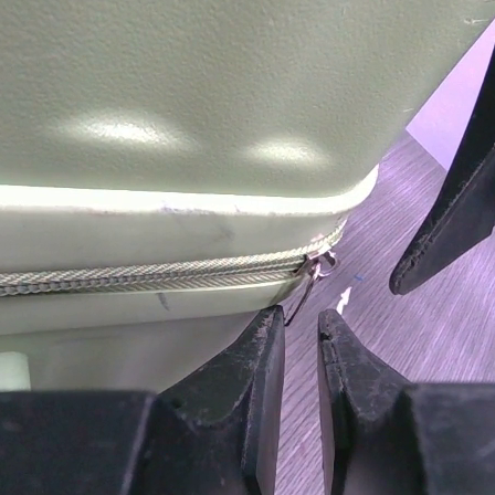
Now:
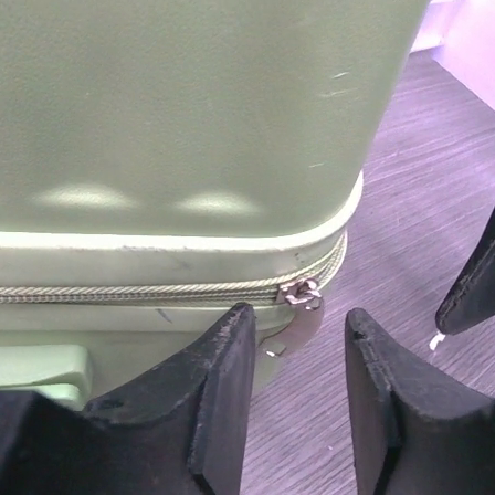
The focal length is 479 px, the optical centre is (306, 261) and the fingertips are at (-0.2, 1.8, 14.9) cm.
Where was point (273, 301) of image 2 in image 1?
[294, 274]
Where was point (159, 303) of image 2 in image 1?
[170, 285]
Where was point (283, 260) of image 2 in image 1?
[325, 225]
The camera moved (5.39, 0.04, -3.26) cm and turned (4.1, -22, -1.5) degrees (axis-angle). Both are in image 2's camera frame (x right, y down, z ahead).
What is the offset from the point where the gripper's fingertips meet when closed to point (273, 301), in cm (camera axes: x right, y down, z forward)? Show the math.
Same point in image 1: (294, 274)
Lens distortion: small
With the camera's turn undone = (294, 274) rotated by (-4.1, 22, 1.5) degrees = (485, 313)
Disparity in x = 485 - 273 = 212 px
Pixels from centre = 485 - 306 = 179 px
Depth = (focal length · move right - pixels from centre · move ahead) / disparity = (479 · 5.39 - 179 · (-3.26)) / 212 = (2581.81 - (-583.54)) / 212 = 3165.35 / 212 = 14.9 cm
Right of the camera = (x - centre x) · depth / focal length = (273 - 306) · 14.9 / 479 = -1.0 cm
Down from the camera = (y - centre y) · depth / focal length = (301 - 261) · 14.9 / 479 = 1.2 cm
Offset = (right, down, depth) - fingertips = (-1.0, 1.2, 14.9) - (-0.2, 1.8, 14.9) = (-0.8, -0.6, 0.0) cm
Between the fingers? yes
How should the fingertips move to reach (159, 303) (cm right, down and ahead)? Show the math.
Same point in image 1: (170, 285)
Lens distortion: small
With the camera's turn undone = (170, 285) rotated by (-4.1, 22, 1.5) degrees = (356, 318)
Disparity in x = 356 - 159 = 197 px
Pixels from centre = 356 - 306 = 50 px
Depth = (focal length · move right - pixels from centre · move ahead) / disparity = (479 · 5.39 - 50 · (-3.26)) / 197 = (2581.81 - (-163)) / 197 = 2744.81 / 197 = 13.9 cm
Right of the camera = (x - centre x) · depth / focal length = (159 - 306) · 13.9 / 479 = -4.3 cm
Down from the camera = (y - centre y) · depth / focal length = (303 - 261) · 13.9 / 479 = 1.2 cm
Offset = (right, down, depth) - fingertips = (-4.3, 1.2, 13.9) - (-0.2, 1.8, 14.9) = (-4.1, -0.6, -1.0) cm
Between the fingers? maybe
